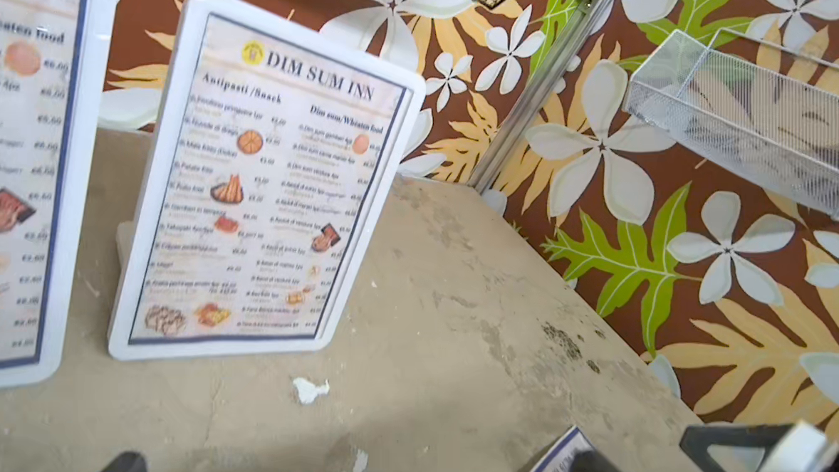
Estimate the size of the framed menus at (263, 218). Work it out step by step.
True span ≈ 21.8 cm
Edges: (232, 353), (308, 30)
Span in pixels = √((308 - 232)² + (353 - 30)²) = 332 px
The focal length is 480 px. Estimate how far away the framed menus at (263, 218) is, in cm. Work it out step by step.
Depth = focal length · true span / span in pixels = 480 · 21.8 / 332 = 31.5 cm
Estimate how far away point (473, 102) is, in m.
0.839
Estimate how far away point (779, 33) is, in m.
0.639
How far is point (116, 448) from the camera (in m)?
0.267
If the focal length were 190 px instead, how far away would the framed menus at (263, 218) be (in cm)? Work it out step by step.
Depth = focal length · true span / span in pixels = 190 · 21.8 / 332 = 12.5 cm
